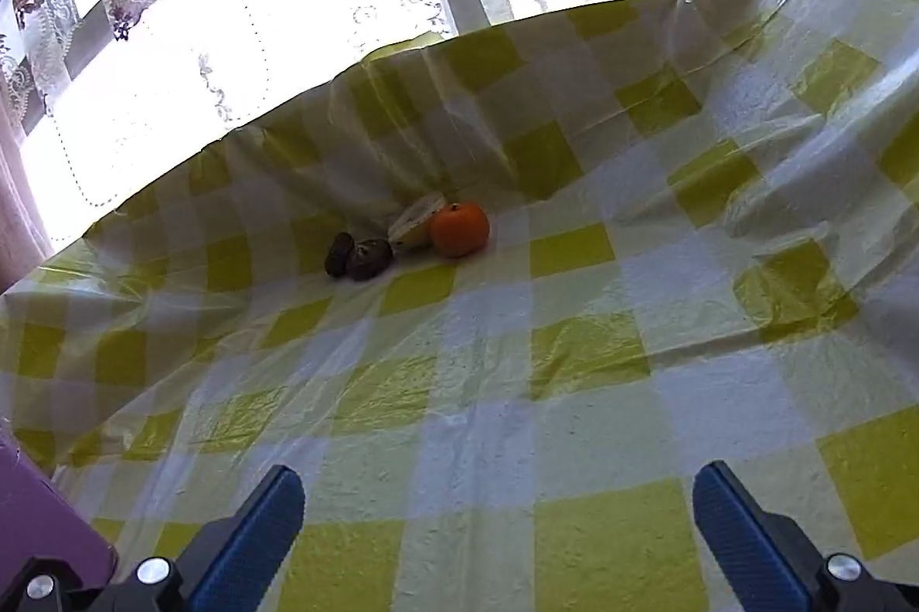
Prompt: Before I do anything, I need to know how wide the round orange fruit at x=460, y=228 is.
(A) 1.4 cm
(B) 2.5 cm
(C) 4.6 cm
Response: (C) 4.6 cm

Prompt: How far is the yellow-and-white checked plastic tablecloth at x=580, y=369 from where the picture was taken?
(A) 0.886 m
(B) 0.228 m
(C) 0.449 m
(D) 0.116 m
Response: (B) 0.228 m

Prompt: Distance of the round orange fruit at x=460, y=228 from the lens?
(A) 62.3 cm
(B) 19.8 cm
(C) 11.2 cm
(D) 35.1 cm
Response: (D) 35.1 cm

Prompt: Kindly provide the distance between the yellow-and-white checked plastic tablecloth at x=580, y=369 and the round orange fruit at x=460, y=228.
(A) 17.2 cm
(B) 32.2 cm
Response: (A) 17.2 cm

